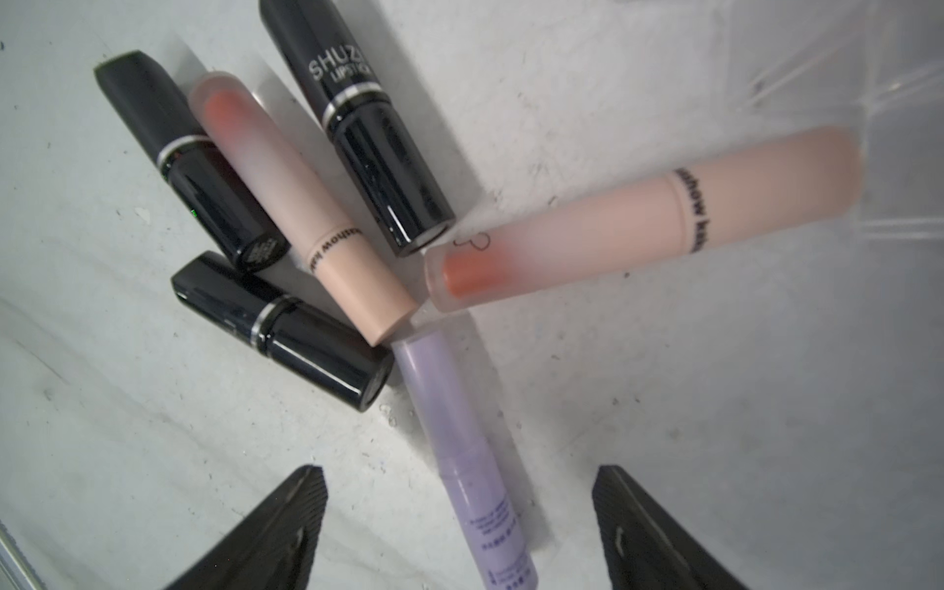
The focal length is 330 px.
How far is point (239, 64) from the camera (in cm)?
11.3
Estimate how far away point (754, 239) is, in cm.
8.3
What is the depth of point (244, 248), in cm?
10.2
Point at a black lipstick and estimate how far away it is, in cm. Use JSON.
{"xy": [145, 97], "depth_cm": 10.4}
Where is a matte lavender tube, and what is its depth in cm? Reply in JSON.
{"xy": [470, 474], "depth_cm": 10.1}
